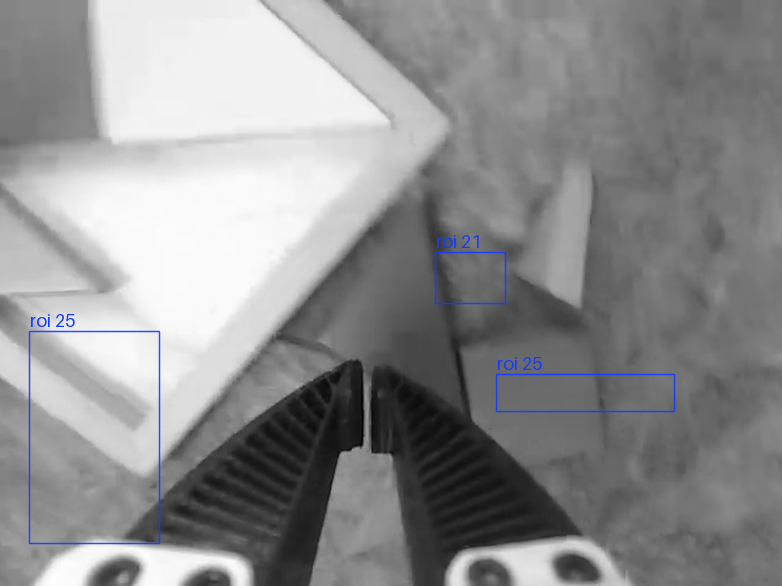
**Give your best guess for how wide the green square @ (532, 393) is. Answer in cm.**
3.5

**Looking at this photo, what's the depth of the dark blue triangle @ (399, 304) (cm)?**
14.5

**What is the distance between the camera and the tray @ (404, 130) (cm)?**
14.2

